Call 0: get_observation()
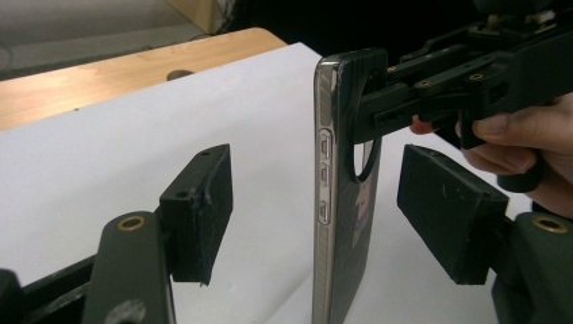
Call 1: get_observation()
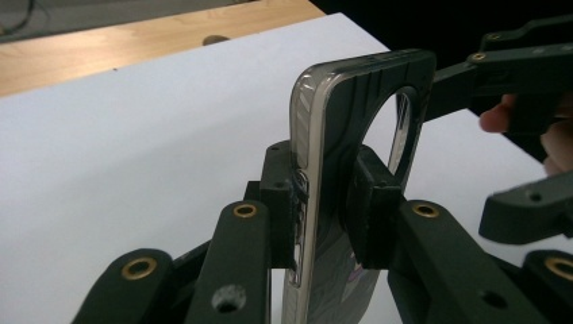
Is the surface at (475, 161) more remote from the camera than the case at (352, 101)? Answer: Yes.
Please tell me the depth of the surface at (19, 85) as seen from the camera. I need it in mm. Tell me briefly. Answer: Around 292 mm.
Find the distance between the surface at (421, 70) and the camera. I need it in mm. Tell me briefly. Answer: Roughly 99 mm.
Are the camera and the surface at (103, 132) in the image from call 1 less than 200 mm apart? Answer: No.
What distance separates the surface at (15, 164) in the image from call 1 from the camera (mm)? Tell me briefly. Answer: 227 mm, roughly.
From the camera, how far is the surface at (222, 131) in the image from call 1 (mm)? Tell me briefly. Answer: Looks like 299 mm.
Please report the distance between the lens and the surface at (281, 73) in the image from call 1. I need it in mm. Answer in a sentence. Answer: It's roughly 381 mm from the lens.
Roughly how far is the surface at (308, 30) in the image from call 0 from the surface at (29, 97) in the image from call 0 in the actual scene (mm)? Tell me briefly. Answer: About 1131 mm apart.
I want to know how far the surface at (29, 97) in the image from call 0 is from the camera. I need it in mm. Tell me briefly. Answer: Roughly 333 mm.
